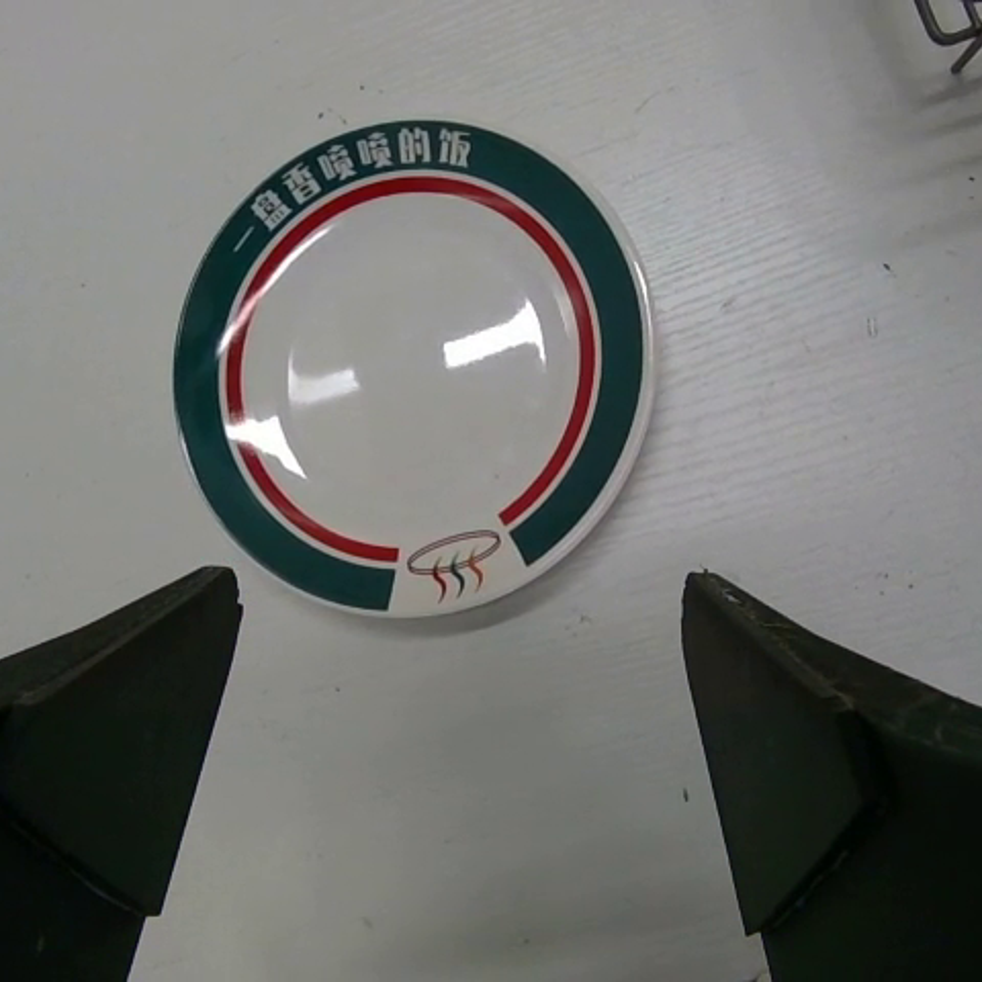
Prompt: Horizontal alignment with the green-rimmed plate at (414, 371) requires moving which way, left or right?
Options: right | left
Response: left

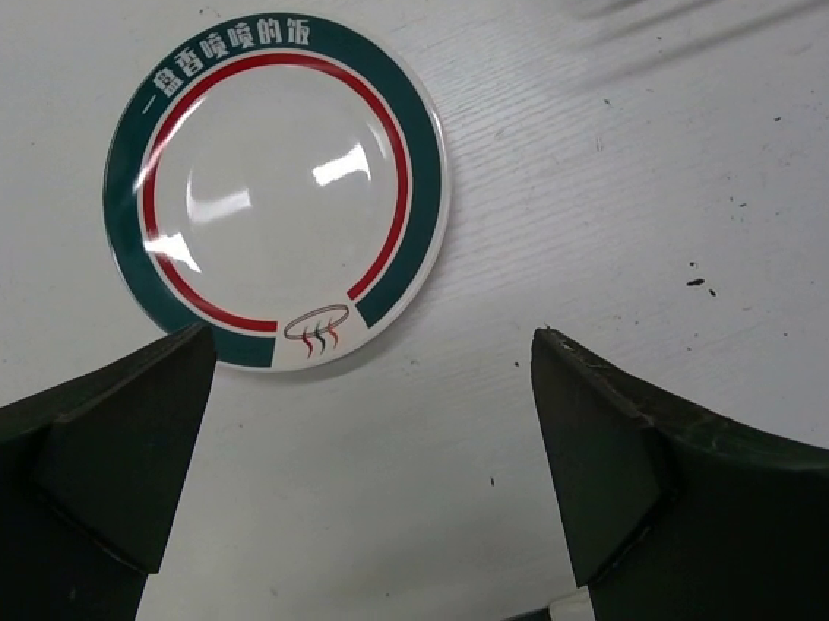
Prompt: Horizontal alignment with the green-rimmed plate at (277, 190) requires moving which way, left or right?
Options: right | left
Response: left

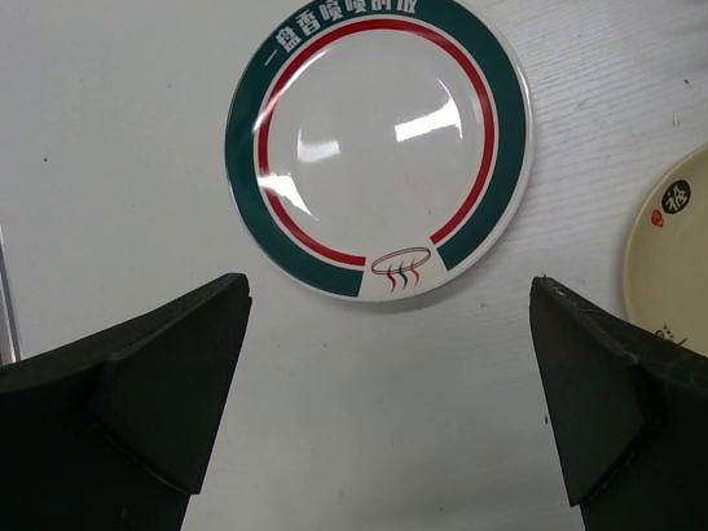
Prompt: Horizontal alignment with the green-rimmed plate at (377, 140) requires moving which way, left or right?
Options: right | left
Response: left

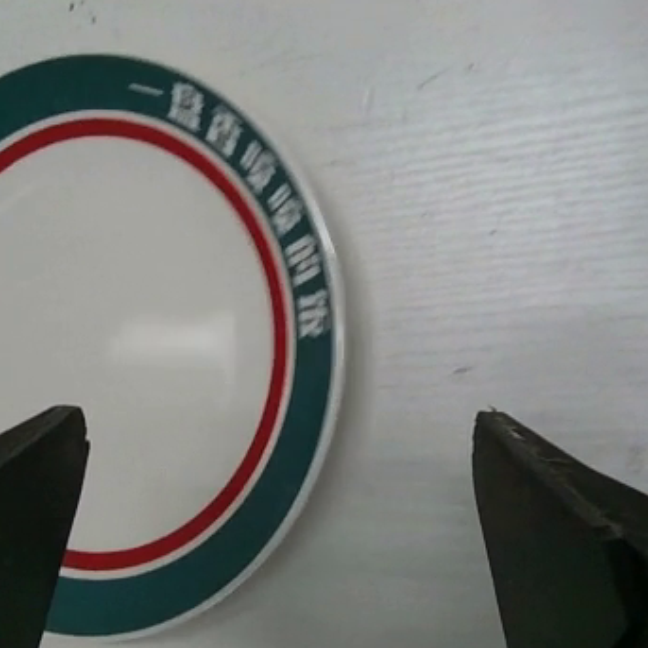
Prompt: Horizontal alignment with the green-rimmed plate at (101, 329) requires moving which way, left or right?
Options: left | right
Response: left

